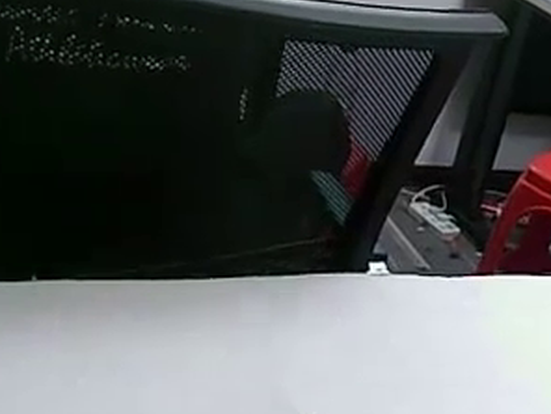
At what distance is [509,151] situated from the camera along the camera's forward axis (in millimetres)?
2252

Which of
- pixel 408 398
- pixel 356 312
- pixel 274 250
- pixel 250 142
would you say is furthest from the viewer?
pixel 274 250

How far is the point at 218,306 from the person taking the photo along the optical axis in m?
0.537

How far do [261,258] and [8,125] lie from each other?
0.789ft

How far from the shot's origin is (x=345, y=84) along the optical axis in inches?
24.19

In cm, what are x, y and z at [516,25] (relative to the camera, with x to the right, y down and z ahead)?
(59.3, -44.9, 204.9)

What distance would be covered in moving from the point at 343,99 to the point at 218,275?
0.647 feet

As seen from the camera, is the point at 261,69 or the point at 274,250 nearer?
the point at 261,69

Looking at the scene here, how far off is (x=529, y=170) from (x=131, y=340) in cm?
135.3

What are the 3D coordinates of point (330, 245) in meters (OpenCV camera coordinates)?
(0.050, 0.035, 0.775)

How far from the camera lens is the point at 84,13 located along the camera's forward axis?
520 millimetres

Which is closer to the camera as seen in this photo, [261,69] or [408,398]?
[408,398]

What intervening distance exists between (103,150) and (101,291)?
11.9 cm

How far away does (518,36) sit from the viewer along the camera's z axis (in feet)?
6.764

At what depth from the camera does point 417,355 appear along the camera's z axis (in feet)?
1.704

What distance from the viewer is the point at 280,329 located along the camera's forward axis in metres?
0.524

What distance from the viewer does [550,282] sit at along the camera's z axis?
0.629 metres

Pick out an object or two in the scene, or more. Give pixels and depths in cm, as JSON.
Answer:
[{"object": "black chair", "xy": [131, 96], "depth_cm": 57.8}]
